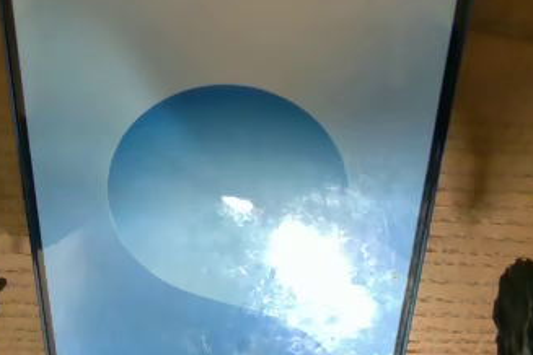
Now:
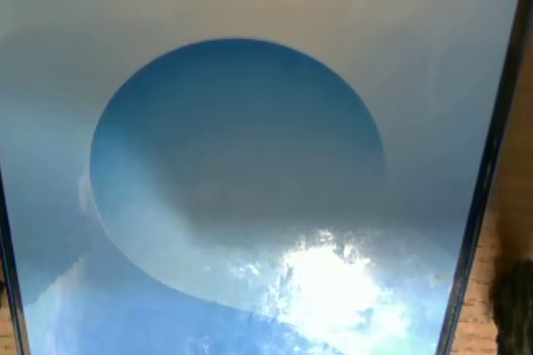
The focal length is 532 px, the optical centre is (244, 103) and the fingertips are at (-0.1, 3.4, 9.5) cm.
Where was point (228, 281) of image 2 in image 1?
[221, 281]
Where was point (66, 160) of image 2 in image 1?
[88, 180]
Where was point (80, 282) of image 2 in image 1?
[97, 282]
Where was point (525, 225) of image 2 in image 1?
[471, 233]
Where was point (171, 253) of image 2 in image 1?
[174, 257]
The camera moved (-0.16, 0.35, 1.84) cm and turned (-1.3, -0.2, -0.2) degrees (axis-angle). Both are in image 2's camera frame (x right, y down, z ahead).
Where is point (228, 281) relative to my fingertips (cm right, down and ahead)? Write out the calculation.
Same point in image 1: (221, 281)
Lens distortion: small
Without the rotation = (221, 281) rotated by (1.3, 0.2, 0.2) degrees = (222, 268)
Disparity in y = 268 - 281 = -13 px
Pixels from centre = 268 - 103 = 165 px
Depth = (focal length · move down - pixels from centre · move ahead) / disparity = (532 · 0.35 - 165 · 1.84) / (-13) = (186.2 - 303.6) / (-13) = -117.4 / (-13) = 9.0 cm
Right of the camera = (x - centre x) · depth / focal length = (228 - 244) · 9.0 / 532 = -0.3 cm
Down from the camera = (y - centre y) · depth / focal length = (281 - 103) · 9.0 / 532 = 3.0 cm
Offset = (right, down, depth) - fingertips = (-0.3, 3.0, 9.0) - (-0.1, 3.4, 9.5) = (-0.2, -0.4, -0.5) cm
Is that point where the fingertips would close? yes
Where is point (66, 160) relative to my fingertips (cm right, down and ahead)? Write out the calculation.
Same point in image 1: (88, 180)
Lens distortion: small
Without the rotation = (88, 180) rotated by (1.3, 0.2, 0.2) degrees = (90, 167)
Disparity in x = 90 - 66 = 24 px
Pixels from centre = 90 - 244 = -154 px
Depth = (focal length · move right - pixels from centre · move ahead) / disparity = (532 · (-0.16) - (-154) · 1.84) / 24 = (-85.12 - (-283.36)) / 24 = 198.24 / 24 = 8.3 cm
Right of the camera = (x - centre x) · depth / focal length = (66 - 244) · 8.3 / 532 = -2.8 cm
Down from the camera = (y - centre y) · depth / focal length = (160 - 103) · 8.3 / 532 = 0.9 cm
Offset = (right, down, depth) - fingertips = (-2.8, 0.9, 8.3) - (-0.1, 3.4, 9.5) = (-2.7, -2.5, -1.2) cm
Is that point where the fingertips would close? no
